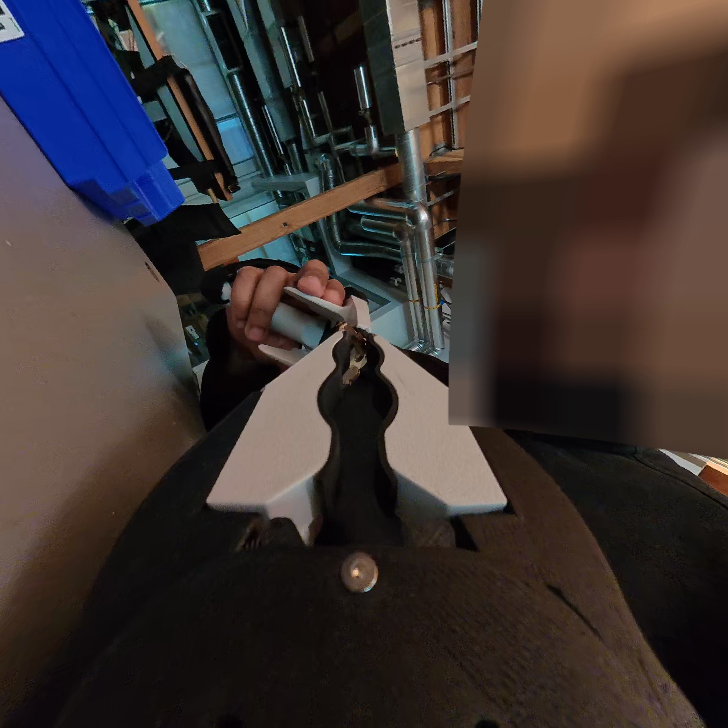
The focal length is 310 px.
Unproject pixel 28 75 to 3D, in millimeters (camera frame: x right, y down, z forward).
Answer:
(-304, -262, 277)

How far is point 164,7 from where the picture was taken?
4583 mm

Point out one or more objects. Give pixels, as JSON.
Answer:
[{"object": "small slotted wooden assembly", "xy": [353, 356]}]

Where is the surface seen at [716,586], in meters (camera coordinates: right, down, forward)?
(0.202, 0.128, 0.175)

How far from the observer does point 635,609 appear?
168mm

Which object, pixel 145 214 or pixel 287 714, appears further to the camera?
pixel 145 214

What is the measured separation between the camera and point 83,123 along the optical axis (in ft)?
0.974

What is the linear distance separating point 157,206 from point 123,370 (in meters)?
0.444

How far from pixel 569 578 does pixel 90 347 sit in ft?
0.706

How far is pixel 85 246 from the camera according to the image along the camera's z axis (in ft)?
0.821

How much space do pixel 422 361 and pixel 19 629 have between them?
0.353m

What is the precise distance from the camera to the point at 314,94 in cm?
379.4

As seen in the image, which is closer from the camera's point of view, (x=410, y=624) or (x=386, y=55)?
(x=410, y=624)

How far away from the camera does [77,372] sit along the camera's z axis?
0.138 meters

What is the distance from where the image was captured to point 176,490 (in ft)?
0.219

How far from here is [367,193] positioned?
117.58 inches

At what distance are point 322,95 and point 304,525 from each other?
4870 millimetres

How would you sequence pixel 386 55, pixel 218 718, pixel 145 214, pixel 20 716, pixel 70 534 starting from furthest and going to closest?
pixel 386 55, pixel 145 214, pixel 70 534, pixel 20 716, pixel 218 718
